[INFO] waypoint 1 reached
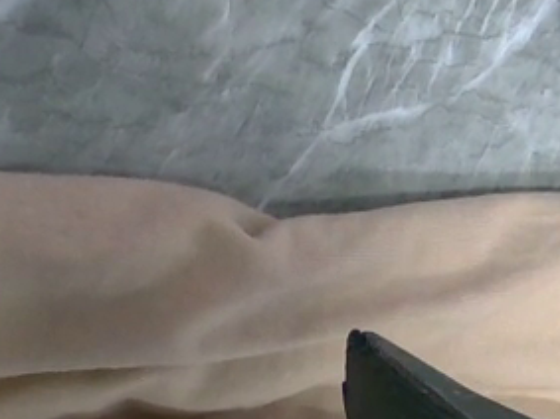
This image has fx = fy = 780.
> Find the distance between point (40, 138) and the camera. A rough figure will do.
Its depth is about 163mm.
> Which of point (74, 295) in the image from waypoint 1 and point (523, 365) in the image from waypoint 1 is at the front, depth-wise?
The nearer one is point (74, 295) in the image from waypoint 1.
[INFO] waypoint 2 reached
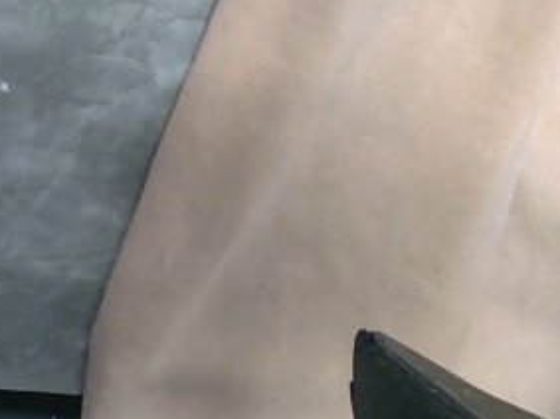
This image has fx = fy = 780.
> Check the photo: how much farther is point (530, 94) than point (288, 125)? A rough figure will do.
I'd say 34mm.
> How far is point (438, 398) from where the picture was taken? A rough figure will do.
109mm, roughly.
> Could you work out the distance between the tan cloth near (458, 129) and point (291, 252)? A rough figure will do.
~62mm
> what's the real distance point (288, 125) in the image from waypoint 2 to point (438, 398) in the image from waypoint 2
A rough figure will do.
~117mm
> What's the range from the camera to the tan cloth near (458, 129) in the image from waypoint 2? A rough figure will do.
Depth: 241mm.
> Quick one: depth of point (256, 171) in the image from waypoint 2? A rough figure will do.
About 214mm.
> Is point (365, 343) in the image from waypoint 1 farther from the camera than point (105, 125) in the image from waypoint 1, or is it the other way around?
It's point (105, 125) in the image from waypoint 1.
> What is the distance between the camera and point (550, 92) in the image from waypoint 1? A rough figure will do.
I'd estimate 223mm.
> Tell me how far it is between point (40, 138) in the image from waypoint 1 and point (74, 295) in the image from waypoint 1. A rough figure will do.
I get 36mm.
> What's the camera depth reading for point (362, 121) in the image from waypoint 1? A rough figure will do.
Maybe 199mm.
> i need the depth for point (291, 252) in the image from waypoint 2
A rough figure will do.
It's roughly 228mm from the lens.
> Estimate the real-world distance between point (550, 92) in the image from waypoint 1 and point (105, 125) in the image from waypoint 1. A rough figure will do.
It comes to 124mm.
